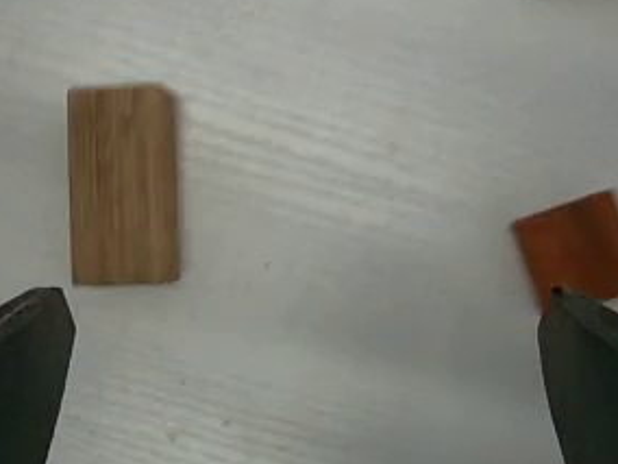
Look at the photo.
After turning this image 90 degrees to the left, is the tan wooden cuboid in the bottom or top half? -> bottom
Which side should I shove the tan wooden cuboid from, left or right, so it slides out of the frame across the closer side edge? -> right
